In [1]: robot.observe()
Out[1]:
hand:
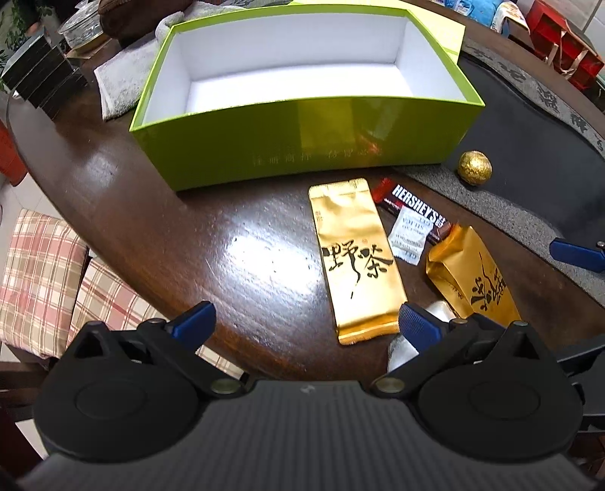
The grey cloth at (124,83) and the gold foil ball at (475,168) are 19.0 inches apart.
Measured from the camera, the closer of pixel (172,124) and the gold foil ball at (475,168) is pixel (172,124).
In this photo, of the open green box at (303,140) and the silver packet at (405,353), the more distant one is the open green box.
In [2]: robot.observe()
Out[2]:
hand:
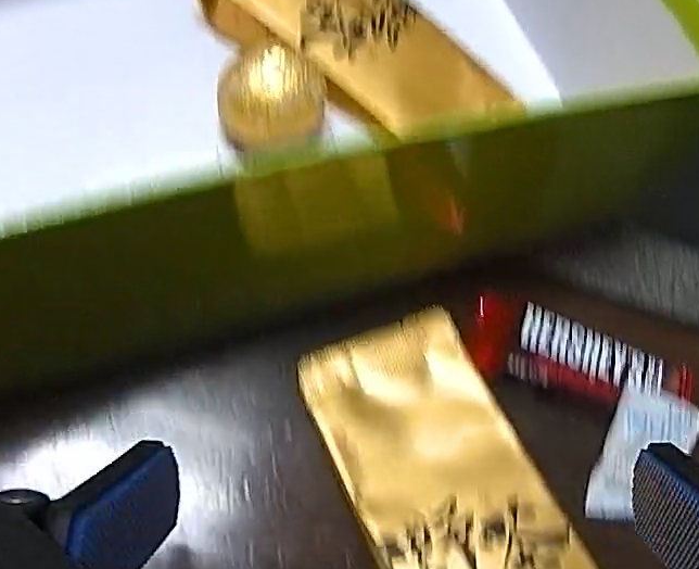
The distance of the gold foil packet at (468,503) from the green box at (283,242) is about 3.8 inches.
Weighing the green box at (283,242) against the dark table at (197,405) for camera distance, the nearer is the green box.
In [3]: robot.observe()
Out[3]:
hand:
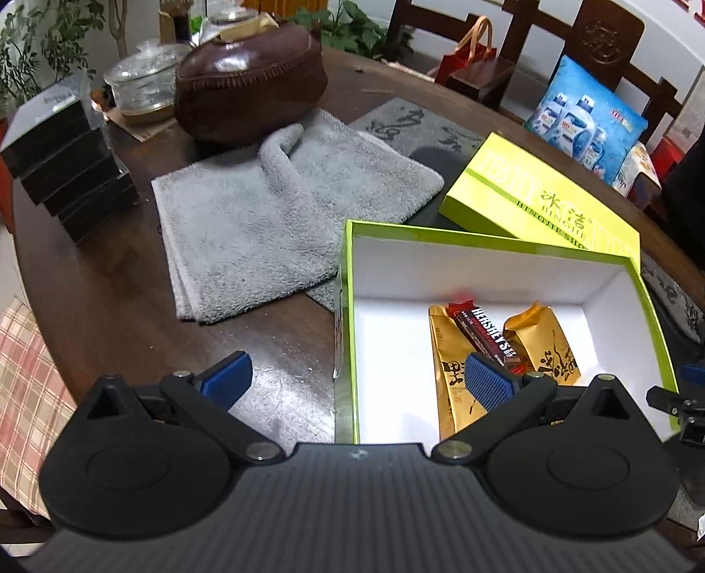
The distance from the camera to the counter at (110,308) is 9.6 inches.
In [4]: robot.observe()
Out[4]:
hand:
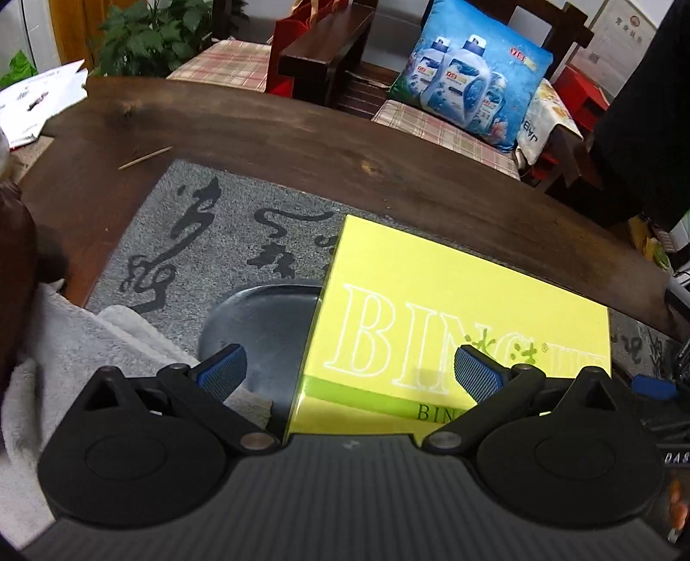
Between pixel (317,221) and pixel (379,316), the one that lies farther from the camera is pixel (317,221).
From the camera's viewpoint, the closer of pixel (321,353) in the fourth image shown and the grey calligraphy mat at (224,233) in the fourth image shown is pixel (321,353) in the fourth image shown.
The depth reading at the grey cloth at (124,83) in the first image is 12.4 inches.
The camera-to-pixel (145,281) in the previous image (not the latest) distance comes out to 10.4 inches.
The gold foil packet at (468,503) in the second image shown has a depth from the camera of 9.3 inches.
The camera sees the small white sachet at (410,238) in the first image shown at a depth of 9.2 inches.
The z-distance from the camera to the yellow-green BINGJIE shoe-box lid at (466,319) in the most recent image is 8.7 inches.
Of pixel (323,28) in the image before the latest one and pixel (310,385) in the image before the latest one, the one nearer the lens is pixel (310,385) in the image before the latest one.
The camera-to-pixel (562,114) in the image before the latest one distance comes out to 34.7 inches.
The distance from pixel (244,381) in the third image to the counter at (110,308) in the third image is 8.8 inches.
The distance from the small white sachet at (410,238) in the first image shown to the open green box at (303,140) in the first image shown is 4.9 inches.
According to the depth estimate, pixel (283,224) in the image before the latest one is 12.3 inches from the camera.
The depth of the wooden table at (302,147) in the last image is 12.3 inches.
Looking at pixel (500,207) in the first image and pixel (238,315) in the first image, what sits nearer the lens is pixel (238,315) in the first image.
